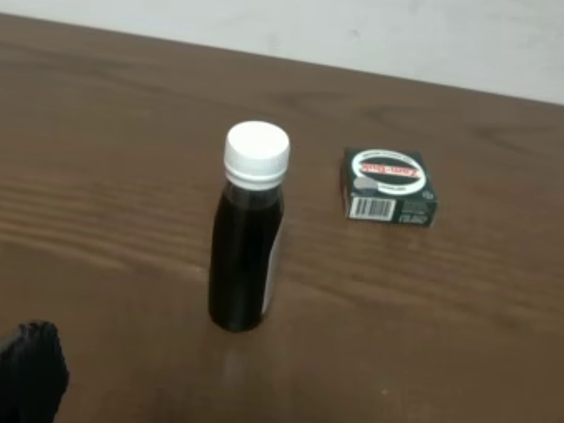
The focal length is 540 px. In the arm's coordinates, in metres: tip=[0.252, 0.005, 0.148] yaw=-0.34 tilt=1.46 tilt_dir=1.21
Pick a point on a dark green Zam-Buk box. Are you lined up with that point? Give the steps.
Dark green Zam-Buk box: at (388, 191)
Where the gripper would land if lowered straight down: below the picture
Gap right in the picture ≈ 0.082 m
Gap up in the picture ≈ 0.246 m
Picture right, in the arm's axes = (cos(yaw), sin(yaw)) = (cos(-0.34), sin(-0.34)) = (0.943, -0.333)
Picture up, in the arm's axes = (-sin(yaw), cos(yaw)) = (0.333, 0.943)
Move = gap right × picture right + gap up × picture up = 0.082 × (0.943, -0.333) + 0.246 × (0.333, 0.943) = (0.159, 0.205) m
Goal = tip + move = (0.252, 0.005) + (0.159, 0.205) = (0.411, 0.210) m
Length of the move = √(0.159² + 0.205²) = 0.259 m
Lined up (within 0.02 m)? 0.259 ≥ 0.02, so no
